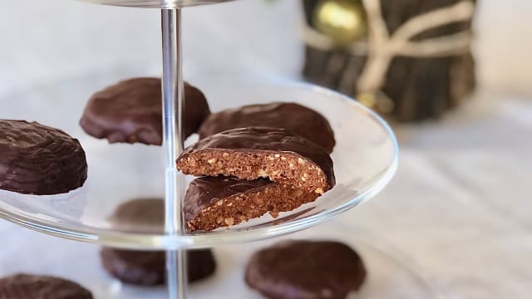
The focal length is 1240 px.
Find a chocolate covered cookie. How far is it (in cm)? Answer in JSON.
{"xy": [262, 159], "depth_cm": 55.5}
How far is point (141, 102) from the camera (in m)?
0.64
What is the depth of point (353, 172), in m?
0.60
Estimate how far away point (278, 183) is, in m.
0.56
